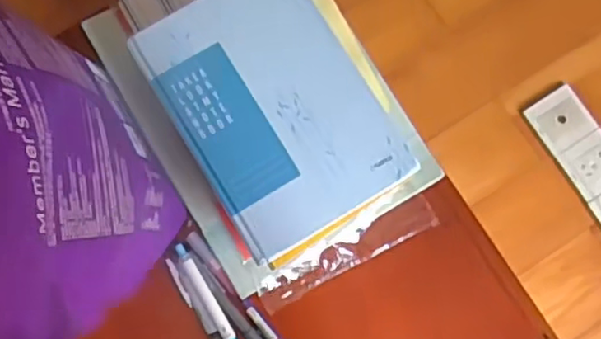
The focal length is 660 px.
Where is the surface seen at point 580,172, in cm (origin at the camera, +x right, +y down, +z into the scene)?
(46.3, 0.5, 112.3)

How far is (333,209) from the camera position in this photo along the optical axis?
0.54 metres

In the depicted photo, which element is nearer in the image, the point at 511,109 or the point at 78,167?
the point at 78,167

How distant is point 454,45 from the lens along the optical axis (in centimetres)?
113.7

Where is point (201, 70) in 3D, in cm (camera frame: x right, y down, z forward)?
(-8.2, -8.2, 54.0)

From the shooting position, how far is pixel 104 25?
1.974ft

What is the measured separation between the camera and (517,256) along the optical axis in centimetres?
111.3

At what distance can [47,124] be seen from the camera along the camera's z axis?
13.45 inches

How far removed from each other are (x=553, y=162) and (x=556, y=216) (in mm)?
89

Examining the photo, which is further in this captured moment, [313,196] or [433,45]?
[433,45]

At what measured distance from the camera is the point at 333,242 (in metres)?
0.58

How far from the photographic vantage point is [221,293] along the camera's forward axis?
56.7 cm

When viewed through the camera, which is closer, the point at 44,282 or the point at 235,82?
the point at 44,282

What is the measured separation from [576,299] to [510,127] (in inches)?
11.73

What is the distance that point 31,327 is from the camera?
0.29 m

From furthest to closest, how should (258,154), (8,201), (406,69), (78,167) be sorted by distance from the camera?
(406,69)
(258,154)
(78,167)
(8,201)

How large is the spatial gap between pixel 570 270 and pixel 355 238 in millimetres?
648

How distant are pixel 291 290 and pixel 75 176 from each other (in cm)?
25.2

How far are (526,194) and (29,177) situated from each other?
960 mm

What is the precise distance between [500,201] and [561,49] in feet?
0.95

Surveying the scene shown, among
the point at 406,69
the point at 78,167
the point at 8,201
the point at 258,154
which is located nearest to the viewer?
the point at 8,201

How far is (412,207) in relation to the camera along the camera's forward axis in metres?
0.59

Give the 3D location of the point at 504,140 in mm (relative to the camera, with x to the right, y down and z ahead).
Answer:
(343, -49, 1133)
